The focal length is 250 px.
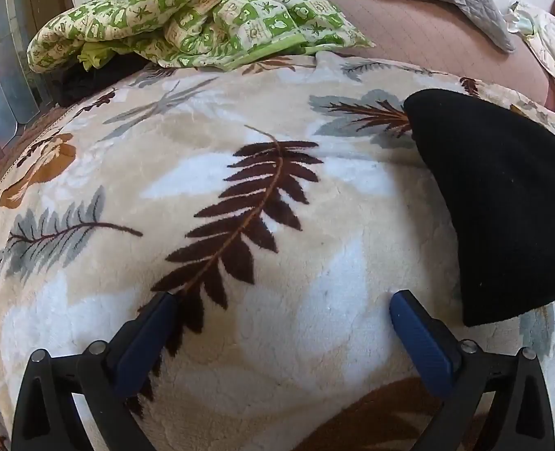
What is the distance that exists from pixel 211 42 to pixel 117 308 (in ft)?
1.385

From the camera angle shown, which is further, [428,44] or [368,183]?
[428,44]

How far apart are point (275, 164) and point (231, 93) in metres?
0.121

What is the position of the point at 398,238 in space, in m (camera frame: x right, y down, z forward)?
(0.066, 0.007, 0.127)

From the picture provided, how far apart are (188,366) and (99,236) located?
0.093 m

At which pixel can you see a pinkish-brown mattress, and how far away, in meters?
[419, 38], 0.346 meters

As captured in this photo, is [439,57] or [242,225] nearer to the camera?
[242,225]

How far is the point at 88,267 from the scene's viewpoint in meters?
0.113

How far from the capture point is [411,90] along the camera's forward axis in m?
0.259

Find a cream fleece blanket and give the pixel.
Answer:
[337,214]

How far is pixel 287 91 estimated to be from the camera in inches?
9.74

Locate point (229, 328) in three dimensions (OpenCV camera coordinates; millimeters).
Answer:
(-21, 45, 101)

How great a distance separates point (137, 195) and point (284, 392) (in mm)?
136

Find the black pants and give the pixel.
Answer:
(500, 206)

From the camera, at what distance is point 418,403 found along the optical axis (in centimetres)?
7.3

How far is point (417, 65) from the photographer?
0.384 metres

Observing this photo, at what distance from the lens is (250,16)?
265 mm

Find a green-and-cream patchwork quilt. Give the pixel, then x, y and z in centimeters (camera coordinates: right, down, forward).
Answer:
[198,13], at (-12.7, -32.9, 27.5)

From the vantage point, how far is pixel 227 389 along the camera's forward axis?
8.4 cm

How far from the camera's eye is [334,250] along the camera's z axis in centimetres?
12.5

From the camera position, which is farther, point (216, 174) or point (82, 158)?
point (82, 158)
